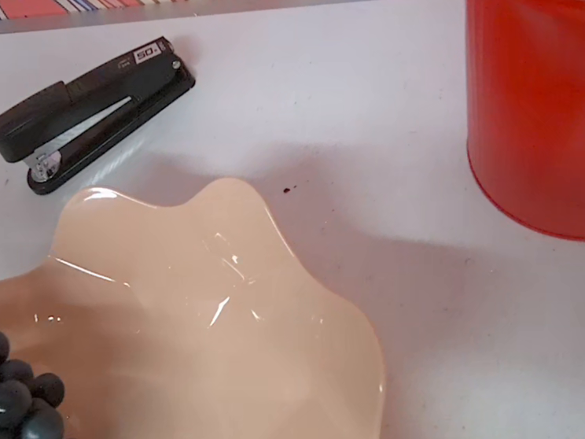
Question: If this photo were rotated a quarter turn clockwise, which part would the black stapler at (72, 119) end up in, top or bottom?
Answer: Top.

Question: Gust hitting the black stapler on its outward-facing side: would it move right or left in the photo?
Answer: Right.

